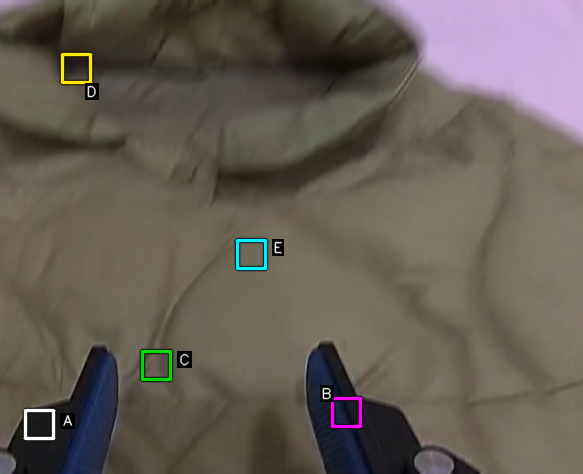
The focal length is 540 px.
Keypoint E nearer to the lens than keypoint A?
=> no
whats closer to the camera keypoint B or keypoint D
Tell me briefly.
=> Keypoint B.
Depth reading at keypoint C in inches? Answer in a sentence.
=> Its depth is about 6.7 inches.
